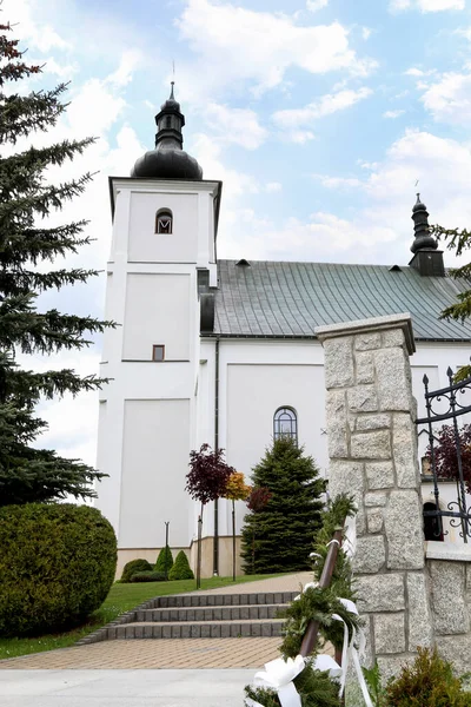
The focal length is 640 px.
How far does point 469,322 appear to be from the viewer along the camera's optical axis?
2295cm

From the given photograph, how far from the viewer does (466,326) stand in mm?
22672

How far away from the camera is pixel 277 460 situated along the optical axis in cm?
1875

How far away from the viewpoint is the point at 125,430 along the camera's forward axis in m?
22.2

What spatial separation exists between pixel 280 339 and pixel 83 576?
1281cm

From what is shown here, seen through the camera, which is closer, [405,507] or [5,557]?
[405,507]

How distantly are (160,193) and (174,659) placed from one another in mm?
21471

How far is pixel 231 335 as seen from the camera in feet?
66.5

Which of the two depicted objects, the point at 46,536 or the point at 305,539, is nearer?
the point at 46,536

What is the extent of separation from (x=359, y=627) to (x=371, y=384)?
5.51 ft

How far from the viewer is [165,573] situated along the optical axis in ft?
61.0

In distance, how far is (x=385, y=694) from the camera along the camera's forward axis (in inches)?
144

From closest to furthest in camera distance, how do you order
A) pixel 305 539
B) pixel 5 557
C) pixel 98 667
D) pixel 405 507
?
pixel 405 507
pixel 98 667
pixel 5 557
pixel 305 539

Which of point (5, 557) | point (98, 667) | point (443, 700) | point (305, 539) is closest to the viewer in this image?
point (443, 700)

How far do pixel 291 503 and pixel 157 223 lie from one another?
12.8m

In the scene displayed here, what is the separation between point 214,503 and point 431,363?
8.40 meters

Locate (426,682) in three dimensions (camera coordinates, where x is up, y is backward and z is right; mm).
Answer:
(-1695, -3297, 986)

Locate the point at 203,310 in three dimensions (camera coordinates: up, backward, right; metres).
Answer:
(1.38, -20.61, -1.04)

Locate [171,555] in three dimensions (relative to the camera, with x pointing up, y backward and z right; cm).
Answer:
(-621, -1969, -197)

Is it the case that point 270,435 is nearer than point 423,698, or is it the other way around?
point 423,698

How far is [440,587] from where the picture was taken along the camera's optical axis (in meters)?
4.13

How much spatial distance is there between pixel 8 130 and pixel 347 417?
9069 millimetres

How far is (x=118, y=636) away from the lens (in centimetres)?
891
